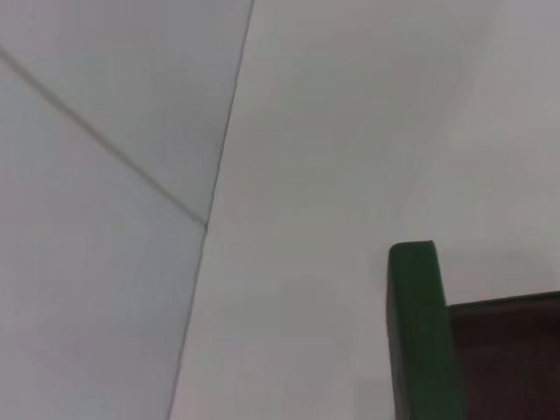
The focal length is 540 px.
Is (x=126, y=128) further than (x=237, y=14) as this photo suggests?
No

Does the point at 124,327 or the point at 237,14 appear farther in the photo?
the point at 237,14

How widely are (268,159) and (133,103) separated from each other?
133 millimetres

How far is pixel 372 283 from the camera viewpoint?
378mm

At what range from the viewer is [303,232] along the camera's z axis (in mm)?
436

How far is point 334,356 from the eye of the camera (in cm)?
36.6

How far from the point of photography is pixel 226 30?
59.7 centimetres

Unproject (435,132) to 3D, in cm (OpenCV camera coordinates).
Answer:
(12.0, -6.0, 42.0)

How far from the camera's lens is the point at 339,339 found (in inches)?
14.57

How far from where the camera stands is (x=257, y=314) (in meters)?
0.415

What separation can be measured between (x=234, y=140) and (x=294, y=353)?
24.1 cm

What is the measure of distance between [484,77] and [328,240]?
0.576ft

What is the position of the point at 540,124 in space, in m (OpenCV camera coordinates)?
(0.179, -0.059, 0.377)

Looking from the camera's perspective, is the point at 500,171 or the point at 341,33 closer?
the point at 500,171

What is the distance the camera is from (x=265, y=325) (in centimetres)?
40.6

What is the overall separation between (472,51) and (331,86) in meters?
0.132

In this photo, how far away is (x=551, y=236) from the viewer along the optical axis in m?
0.335

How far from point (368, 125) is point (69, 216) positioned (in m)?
0.251

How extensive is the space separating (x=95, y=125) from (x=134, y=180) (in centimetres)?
5.1

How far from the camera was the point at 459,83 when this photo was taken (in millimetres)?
434

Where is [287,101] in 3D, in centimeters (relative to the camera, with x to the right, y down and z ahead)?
(0.7, -11.0, 54.5)
